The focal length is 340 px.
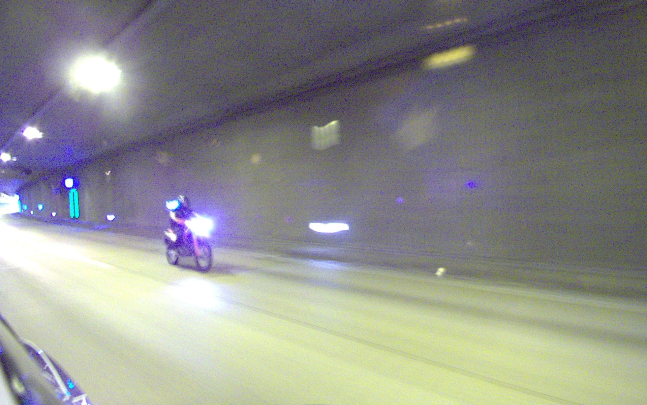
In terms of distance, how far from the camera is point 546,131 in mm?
6672

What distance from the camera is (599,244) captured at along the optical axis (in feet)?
20.4

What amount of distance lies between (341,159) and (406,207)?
2445 mm

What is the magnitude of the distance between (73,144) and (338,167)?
1777 centimetres

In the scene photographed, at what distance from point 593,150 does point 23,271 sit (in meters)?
12.8

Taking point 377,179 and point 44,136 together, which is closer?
point 377,179

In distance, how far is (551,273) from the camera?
21.3 ft

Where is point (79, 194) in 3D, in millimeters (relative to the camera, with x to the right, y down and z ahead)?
(-20464, -578, 28808)

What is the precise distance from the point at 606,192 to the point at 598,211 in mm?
356

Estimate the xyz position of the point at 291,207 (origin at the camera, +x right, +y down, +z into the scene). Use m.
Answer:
(-0.93, 0.20, 11.46)

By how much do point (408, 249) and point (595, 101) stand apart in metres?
4.77

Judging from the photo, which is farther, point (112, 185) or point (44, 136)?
point (112, 185)

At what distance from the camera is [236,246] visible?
40.0 ft

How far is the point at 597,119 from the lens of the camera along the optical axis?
6.18 m

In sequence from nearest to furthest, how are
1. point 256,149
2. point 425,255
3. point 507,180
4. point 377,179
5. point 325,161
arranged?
point 507,180, point 425,255, point 377,179, point 325,161, point 256,149

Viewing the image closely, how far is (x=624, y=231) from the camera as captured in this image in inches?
235

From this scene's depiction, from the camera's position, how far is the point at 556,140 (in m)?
6.58

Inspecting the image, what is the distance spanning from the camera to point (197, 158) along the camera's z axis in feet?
50.2

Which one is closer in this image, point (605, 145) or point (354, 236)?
point (605, 145)

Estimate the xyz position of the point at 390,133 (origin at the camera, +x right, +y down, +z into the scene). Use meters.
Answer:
(1.90, -1.76, 8.92)

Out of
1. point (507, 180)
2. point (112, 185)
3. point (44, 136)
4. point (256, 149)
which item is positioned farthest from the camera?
point (112, 185)

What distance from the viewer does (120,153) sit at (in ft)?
70.3

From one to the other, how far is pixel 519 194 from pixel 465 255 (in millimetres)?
1736
